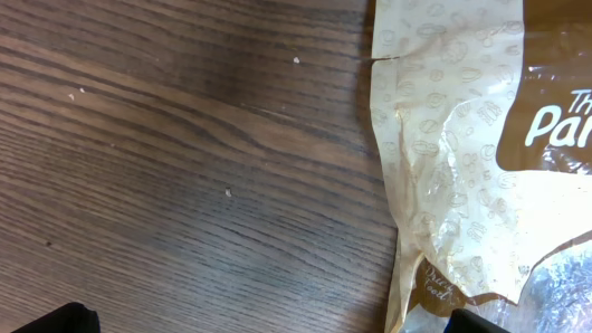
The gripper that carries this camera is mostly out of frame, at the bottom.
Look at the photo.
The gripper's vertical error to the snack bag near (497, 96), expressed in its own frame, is 0.051 metres up.
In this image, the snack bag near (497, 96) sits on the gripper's right.
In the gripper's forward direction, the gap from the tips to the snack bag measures 0.044 metres.
